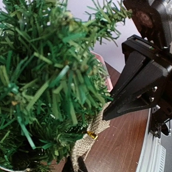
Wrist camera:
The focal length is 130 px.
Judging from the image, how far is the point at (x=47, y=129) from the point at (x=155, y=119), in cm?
approx. 57 centimeters
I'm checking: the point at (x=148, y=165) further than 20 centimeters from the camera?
yes
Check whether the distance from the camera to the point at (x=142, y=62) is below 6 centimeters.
no
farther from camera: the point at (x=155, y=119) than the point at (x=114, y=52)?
no
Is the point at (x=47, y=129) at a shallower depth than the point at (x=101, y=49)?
yes
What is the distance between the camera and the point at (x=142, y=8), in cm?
approx. 8 centimeters
